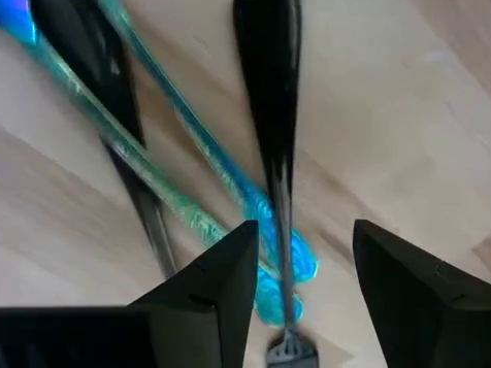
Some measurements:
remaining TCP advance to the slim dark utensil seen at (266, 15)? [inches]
0.4 inches
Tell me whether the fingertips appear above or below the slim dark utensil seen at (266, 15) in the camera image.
Below
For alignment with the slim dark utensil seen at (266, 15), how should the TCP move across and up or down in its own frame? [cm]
Left by 1.5 centimeters / up by 6.6 centimeters
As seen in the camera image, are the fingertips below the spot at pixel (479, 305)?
No
